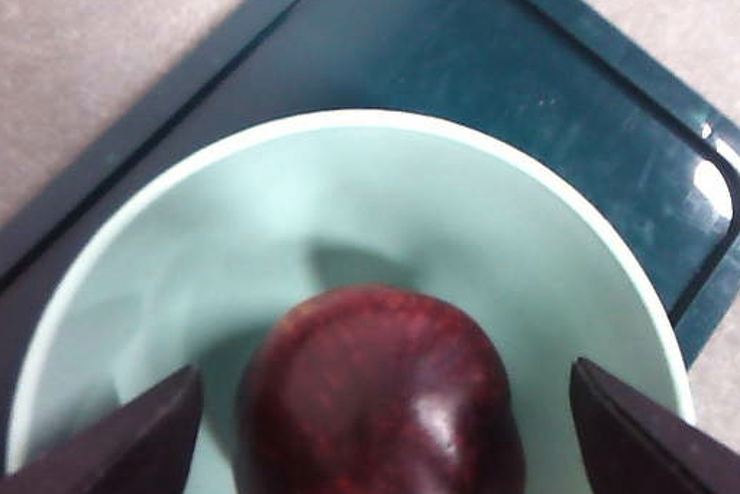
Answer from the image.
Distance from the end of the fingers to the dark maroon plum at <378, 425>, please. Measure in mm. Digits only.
11
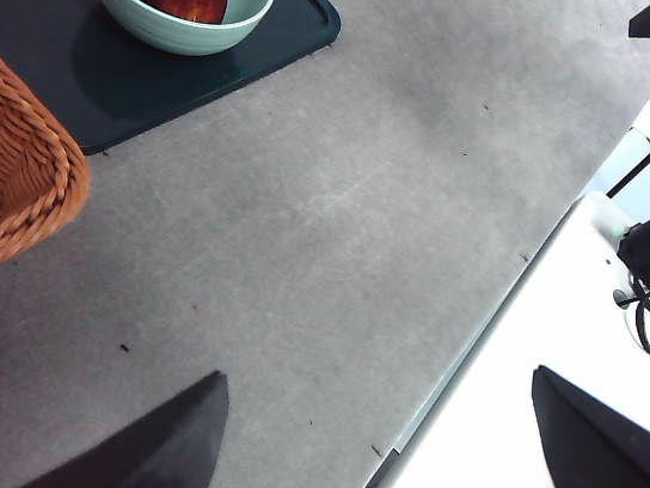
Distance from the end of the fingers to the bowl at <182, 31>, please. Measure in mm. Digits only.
298
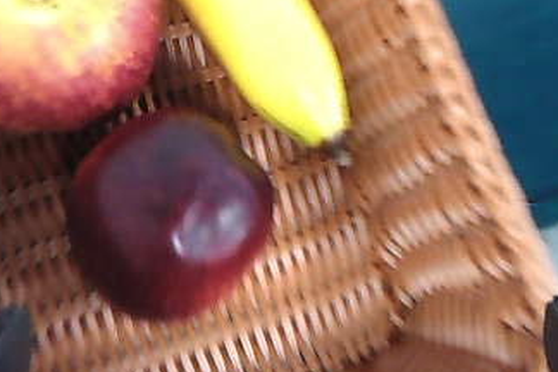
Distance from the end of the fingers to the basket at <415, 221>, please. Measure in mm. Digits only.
148
